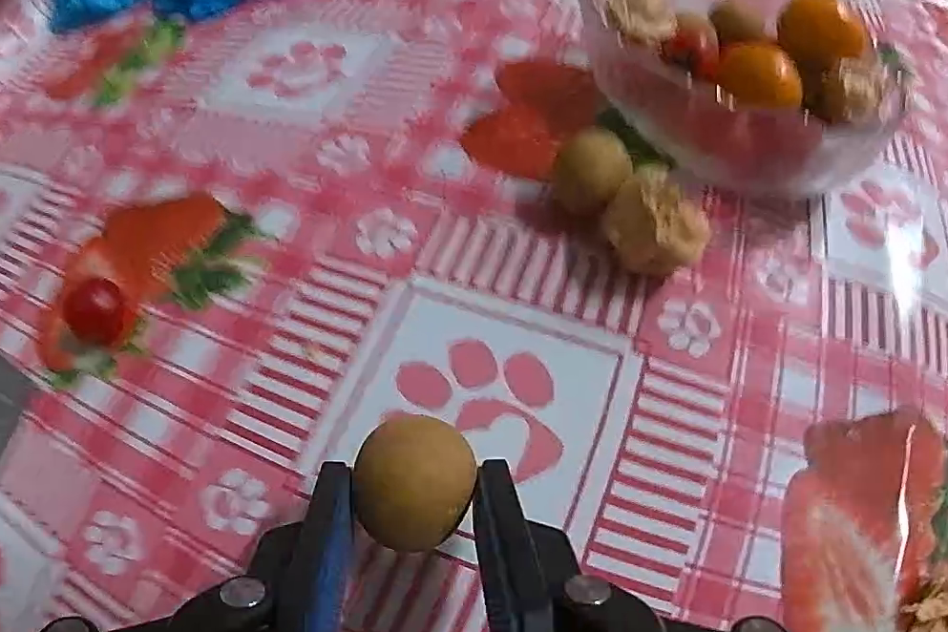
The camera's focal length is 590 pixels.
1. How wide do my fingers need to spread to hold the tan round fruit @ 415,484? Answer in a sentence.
The tan round fruit @ 415,484 is roughly 2.4 cm across.
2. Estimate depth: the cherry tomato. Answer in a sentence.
The cherry tomato lies at roughly 16.9 cm from the camera.
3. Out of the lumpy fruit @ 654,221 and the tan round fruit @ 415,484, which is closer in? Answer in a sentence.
Of the two, the lumpy fruit @ 654,221 and the tan round fruit @ 415,484, the one nearest the camera is the tan round fruit.
